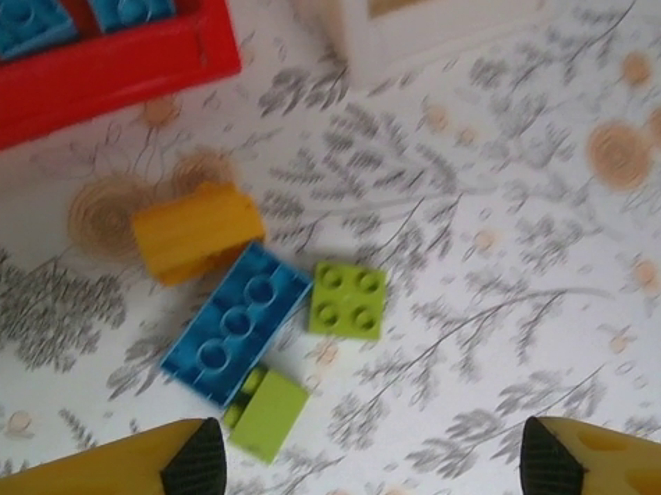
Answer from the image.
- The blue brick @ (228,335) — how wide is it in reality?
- 0.031 m.
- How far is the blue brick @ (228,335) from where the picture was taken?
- 0.219 m.
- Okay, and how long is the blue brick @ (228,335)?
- 0.061 m.
